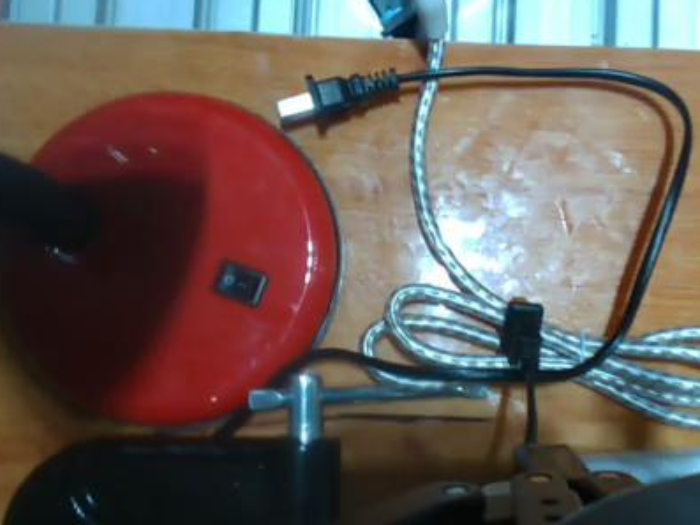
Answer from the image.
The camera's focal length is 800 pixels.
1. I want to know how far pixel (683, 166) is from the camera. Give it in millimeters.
Close to 315 mm.
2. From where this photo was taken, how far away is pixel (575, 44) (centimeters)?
Looks like 35.7 cm.
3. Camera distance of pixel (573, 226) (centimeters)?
Looks like 34.5 cm.
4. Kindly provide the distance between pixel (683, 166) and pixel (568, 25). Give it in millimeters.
It's about 88 mm.
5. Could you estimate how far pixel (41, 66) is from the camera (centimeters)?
It's 37.4 cm away.
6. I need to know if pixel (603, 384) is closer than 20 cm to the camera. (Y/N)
N.
